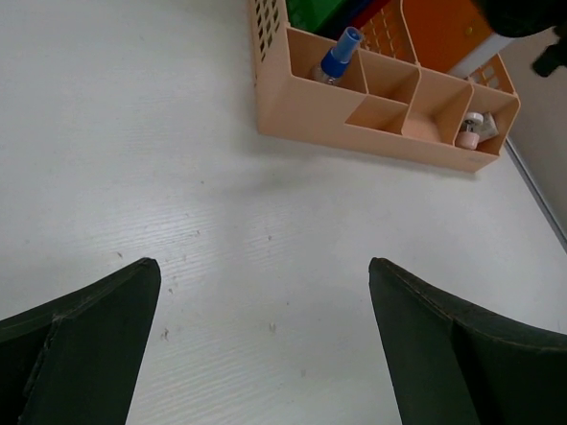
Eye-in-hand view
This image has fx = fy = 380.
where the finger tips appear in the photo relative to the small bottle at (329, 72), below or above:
below
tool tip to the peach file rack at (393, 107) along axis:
268 mm
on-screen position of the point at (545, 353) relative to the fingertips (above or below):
below
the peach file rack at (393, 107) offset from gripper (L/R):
131 mm right
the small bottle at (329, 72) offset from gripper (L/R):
55 mm right
